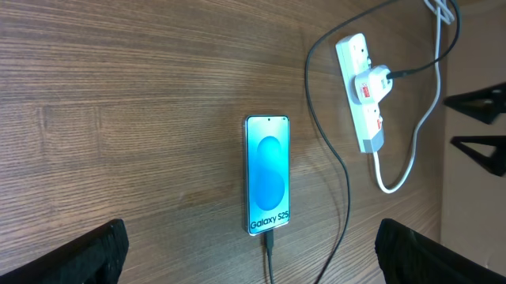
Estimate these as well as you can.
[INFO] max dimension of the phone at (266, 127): 15 cm
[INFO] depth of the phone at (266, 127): 32 cm
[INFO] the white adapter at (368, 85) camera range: 39 cm
